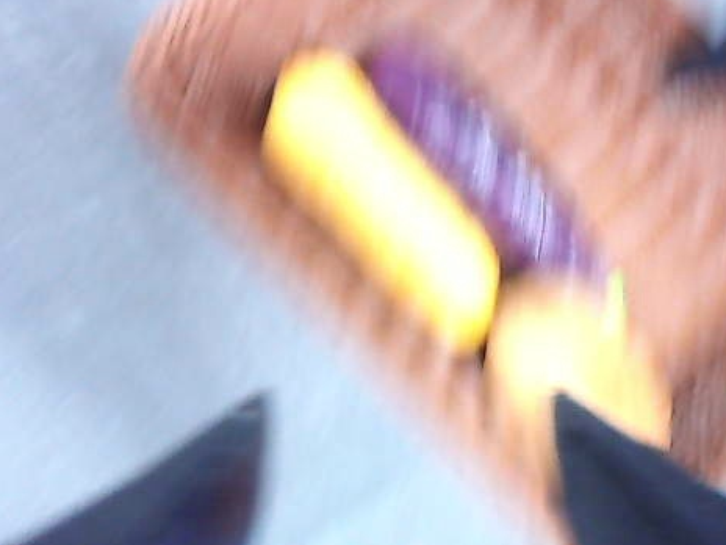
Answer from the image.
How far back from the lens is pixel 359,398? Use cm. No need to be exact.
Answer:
Approximately 39cm
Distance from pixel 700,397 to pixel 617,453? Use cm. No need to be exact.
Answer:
Approximately 31cm
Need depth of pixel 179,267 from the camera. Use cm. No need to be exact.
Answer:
Approximately 39cm
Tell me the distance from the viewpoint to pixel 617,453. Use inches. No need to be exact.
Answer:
Approximately 3in
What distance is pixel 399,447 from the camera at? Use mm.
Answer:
Approximately 393mm
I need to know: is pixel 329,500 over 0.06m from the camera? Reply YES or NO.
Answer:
YES
